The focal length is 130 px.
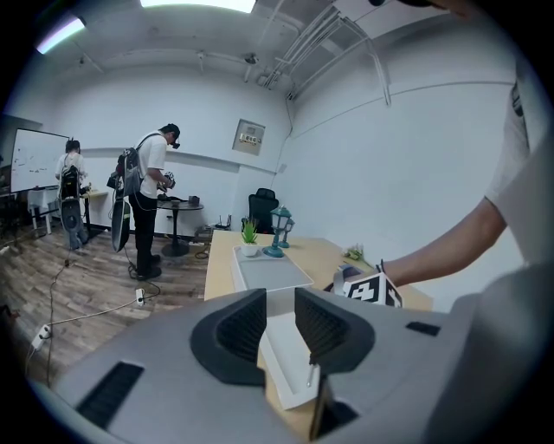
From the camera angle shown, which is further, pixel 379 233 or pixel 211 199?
pixel 211 199

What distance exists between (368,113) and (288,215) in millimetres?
1301

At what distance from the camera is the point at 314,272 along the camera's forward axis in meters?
0.58

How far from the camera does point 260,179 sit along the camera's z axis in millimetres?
2243

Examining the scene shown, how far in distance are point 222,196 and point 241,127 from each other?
1.22m

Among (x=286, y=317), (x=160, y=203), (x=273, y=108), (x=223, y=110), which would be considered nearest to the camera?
(x=286, y=317)

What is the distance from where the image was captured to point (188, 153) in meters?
1.68

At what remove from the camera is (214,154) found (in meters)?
1.82

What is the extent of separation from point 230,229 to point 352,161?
2056mm

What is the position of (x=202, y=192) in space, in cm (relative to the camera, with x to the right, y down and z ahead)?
(-125.7, -48.5, 197.6)

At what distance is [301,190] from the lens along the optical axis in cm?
172.2

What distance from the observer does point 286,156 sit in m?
2.18

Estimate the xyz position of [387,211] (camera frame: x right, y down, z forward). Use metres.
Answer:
(0.760, -0.076, 0.758)

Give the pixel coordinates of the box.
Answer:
(286, 356)

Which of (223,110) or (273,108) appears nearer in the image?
(223,110)

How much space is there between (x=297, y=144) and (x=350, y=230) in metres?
1.61

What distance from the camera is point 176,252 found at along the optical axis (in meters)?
1.58

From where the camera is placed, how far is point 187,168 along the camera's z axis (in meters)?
1.77
